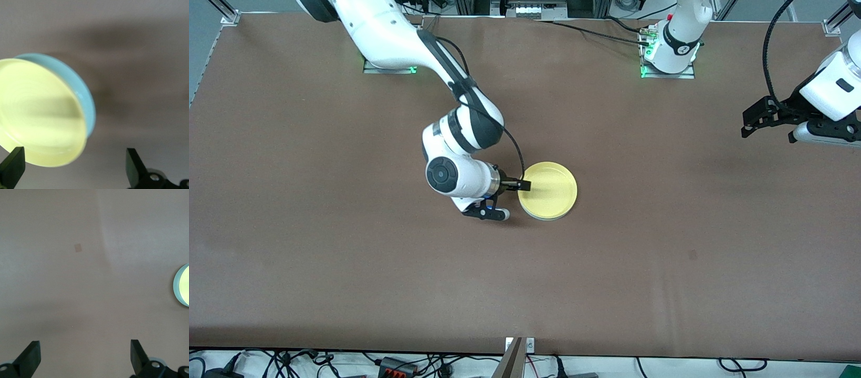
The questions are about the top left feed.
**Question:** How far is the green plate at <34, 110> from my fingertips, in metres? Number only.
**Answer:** 0.126

